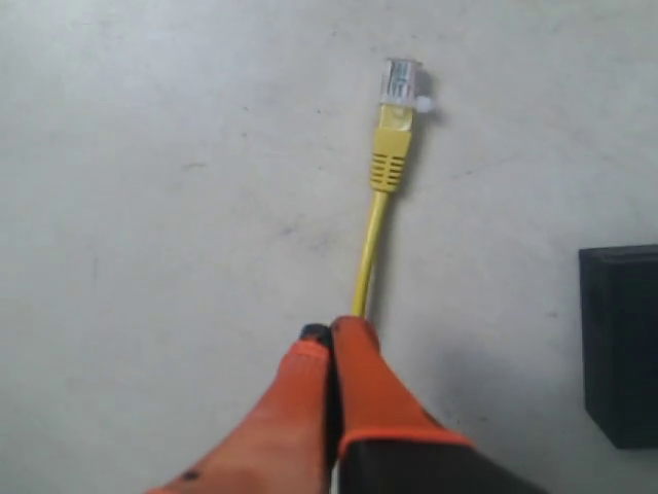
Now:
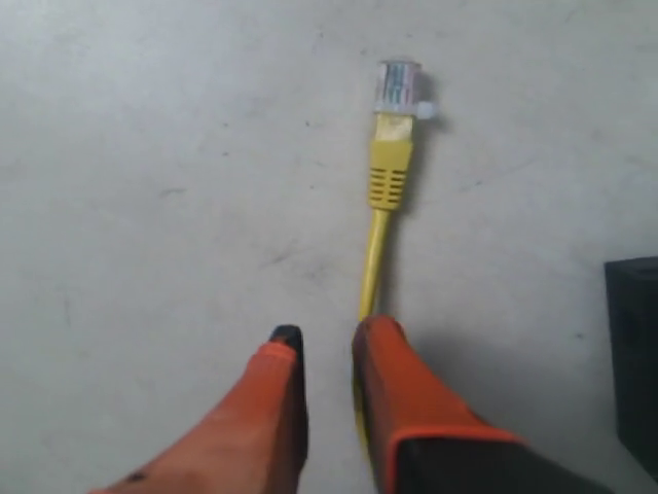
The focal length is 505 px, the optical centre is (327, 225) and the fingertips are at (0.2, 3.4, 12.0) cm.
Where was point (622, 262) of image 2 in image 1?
[595, 250]
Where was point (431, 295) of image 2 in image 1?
[421, 271]
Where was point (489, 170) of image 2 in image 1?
[480, 160]
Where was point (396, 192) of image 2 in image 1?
[395, 176]
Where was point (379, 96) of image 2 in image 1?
[384, 89]
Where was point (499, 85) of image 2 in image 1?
[492, 85]
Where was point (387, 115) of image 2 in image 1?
[389, 107]
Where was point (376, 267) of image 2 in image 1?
[374, 242]
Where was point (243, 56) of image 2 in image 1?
[263, 48]
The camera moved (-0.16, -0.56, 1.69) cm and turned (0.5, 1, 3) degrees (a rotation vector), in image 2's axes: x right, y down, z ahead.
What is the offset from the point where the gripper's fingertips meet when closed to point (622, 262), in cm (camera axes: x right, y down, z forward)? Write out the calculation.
In image 1: (595, 250)
Lens distortion: small
Without the rotation = (595, 250) rotated by (-0.5, -1, -3) degrees = (585, 240)
Parallax in x = 585 - 622 = -37 px
Pixels from centre = 585 - 327 = 258 px
Depth = (focal length × move right - pixels from centre × move ahead) / parallax = (505 × (-0.16) - 258 × 1.69) / (-37) = (-80.8 - 436.02) / (-37) = -516.82 / (-37) = 14.0 cm
Right of the camera = (x - centre x) × depth / focal length = (622 - 327) × 14.0 / 505 = 8.2 cm
Down from the camera = (y - centre y) × depth / focal length = (262 - 225) × 14.0 / 505 = 1.0 cm
From the fingertips = (right, down, depth) - fingertips = (8.2, 1.0, 14.0) - (0.2, 3.4, 12.0) = (8.0, -2.4, 2.0) cm
Would closing now pinch that exact spot? no
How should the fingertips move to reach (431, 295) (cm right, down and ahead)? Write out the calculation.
In image 1: (421, 271)
Lens distortion: small
Without the rotation = (421, 271) rotated by (-0.5, -1, -3) degrees = (414, 271)
Parallax in y = 271 - 295 = -24 px
Pixels from centre = 271 - 225 = 46 px
Depth = (focal length × move down - pixels from centre × move ahead) / parallax = (505 × (-0.56) - 46 × 1.69) / (-24) = (-282.8 - 77.74) / (-24) = -360.54 / (-24) = 15.0 cm
Right of the camera = (x - centre x) × depth / focal length = (431 - 327) × 15.0 / 505 = 3.1 cm
Down from the camera = (y - centre y) × depth / focal length = (295 - 225) × 15.0 / 505 = 2.1 cm
From the fingertips = (right, down, depth) - fingertips = (3.1, 2.1, 15.0) - (0.2, 3.4, 12.0) = (2.9, -1.3, 3.0) cm
Would closing now pinch that exact spot? no
